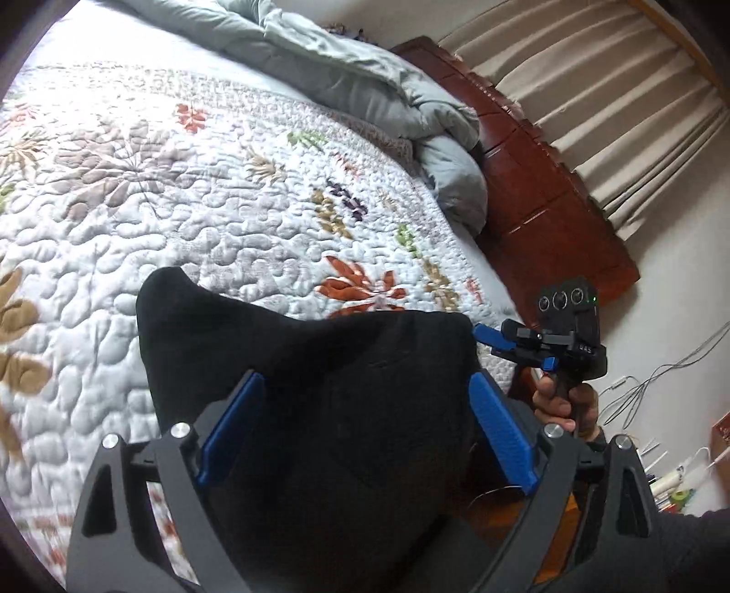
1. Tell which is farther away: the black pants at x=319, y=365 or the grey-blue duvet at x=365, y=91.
grey-blue duvet
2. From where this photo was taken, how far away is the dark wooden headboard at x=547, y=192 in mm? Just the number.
942
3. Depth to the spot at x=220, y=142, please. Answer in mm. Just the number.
286
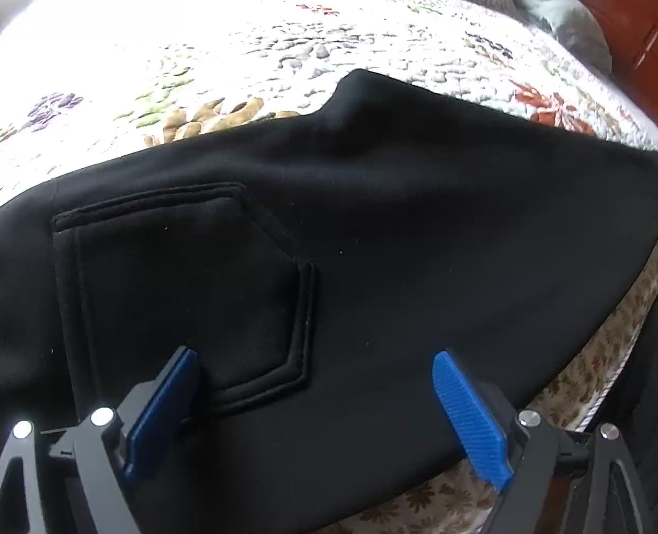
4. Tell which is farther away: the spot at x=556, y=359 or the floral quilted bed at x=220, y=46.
floral quilted bed at x=220, y=46
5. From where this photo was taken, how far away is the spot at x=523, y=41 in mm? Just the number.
469
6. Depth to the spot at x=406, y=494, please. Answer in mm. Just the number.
108
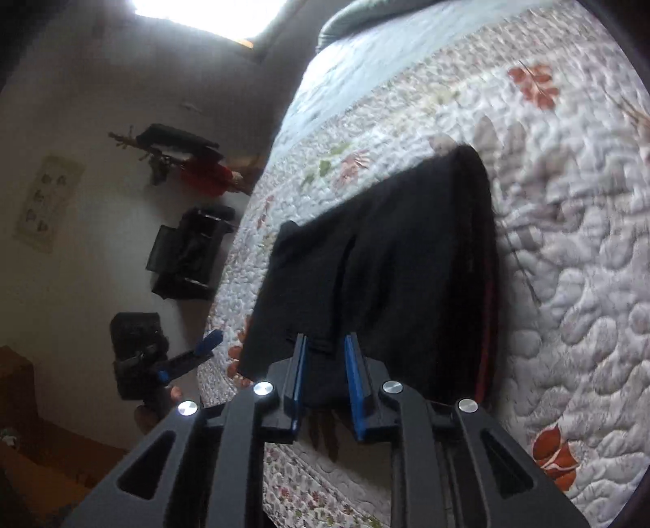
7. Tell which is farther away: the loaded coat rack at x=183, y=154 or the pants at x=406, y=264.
loaded coat rack
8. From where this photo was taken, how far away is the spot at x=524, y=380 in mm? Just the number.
99
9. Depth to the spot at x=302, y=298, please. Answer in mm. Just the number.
236
